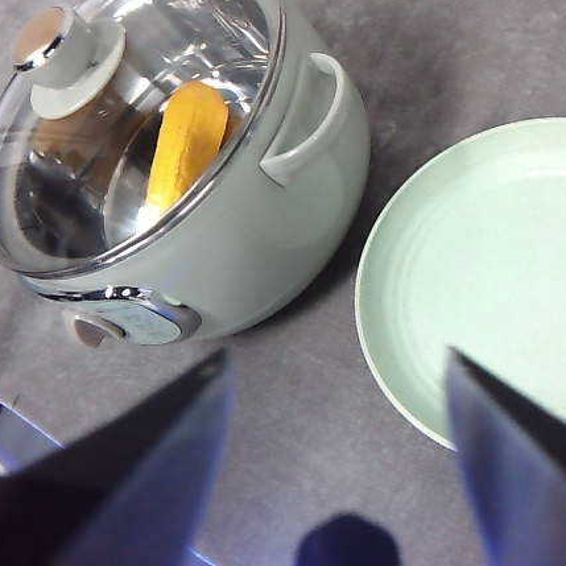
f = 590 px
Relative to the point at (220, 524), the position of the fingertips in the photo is higher.
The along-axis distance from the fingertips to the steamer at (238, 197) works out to 0.189 m.
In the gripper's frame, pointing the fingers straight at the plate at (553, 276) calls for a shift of 0.122 m right and 0.065 m down.
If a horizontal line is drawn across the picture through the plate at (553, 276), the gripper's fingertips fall below it.
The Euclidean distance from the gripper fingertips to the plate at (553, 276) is 0.239 m.
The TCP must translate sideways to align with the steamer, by 0.053 m left.
